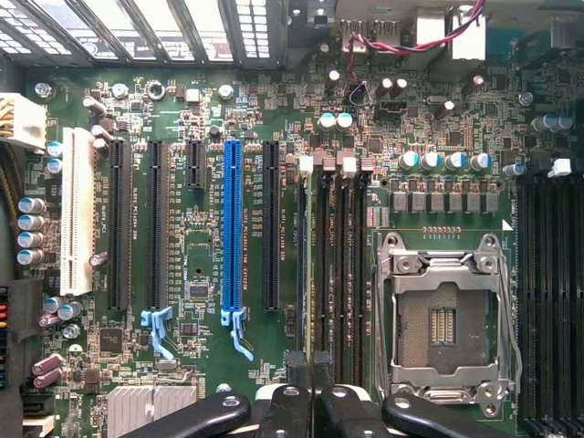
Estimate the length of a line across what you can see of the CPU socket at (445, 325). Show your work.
Real size ≈ 7.8 cm
Opposite edges: (375, 324), (511, 326)
Size in pixels = √((511 − 375)² + (326 − 324)²) = 136 px
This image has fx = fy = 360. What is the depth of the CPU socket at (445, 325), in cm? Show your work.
Distance = focal length × real size / size in pixels = 360 × 7.8 / 136 = 20.6 cm
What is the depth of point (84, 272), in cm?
18.9
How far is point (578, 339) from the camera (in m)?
0.202
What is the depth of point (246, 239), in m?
0.201
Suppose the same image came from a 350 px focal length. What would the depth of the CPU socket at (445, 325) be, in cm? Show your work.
Distance = focal length × real size / size in pixels = 350 × 7.8 / 136 = 20.1 cm
